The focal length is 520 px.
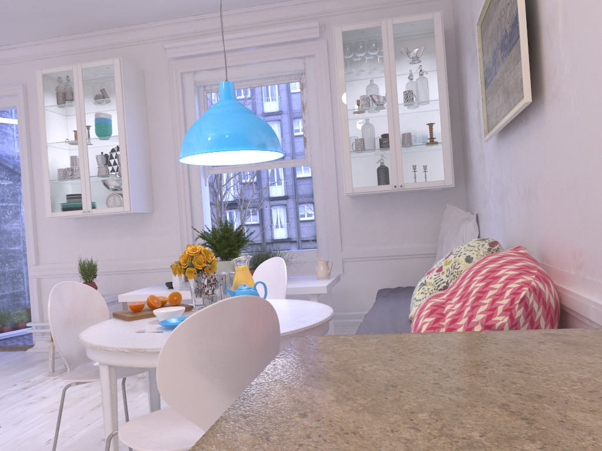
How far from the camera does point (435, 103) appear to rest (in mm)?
3880

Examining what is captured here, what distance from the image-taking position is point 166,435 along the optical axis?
5.10ft

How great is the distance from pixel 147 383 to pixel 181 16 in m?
3.24

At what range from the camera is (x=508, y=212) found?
100 inches

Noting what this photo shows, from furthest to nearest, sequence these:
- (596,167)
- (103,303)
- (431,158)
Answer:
1. (431,158)
2. (103,303)
3. (596,167)

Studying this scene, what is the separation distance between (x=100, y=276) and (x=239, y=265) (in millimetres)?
2808

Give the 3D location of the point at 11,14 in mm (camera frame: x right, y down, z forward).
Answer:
(-2393, -1742, 4308)

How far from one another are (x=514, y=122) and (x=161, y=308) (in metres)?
1.92

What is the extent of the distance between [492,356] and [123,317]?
218 centimetres

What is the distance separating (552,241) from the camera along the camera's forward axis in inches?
71.5

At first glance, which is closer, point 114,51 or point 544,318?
point 544,318

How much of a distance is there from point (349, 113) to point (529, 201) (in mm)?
2120

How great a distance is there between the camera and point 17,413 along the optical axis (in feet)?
10.5

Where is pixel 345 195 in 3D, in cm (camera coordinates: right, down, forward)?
(34, -23, 403)

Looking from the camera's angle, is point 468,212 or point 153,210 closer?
point 468,212

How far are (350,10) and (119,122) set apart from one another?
2159 millimetres

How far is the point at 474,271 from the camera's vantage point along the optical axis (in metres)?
1.79

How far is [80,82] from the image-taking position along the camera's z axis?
14.6 feet

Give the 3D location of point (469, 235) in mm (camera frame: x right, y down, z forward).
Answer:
(1201, 73, 3716)

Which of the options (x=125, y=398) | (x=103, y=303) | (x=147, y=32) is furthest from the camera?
(x=147, y=32)

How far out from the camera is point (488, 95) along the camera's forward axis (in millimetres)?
2516

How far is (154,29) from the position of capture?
471 cm

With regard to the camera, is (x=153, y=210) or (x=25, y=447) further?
(x=153, y=210)
